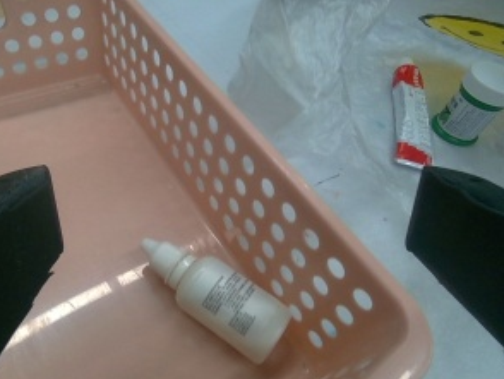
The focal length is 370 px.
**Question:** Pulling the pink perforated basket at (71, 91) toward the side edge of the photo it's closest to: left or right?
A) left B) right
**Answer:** A

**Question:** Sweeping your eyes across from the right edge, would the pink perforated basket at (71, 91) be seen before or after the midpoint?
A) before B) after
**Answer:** B

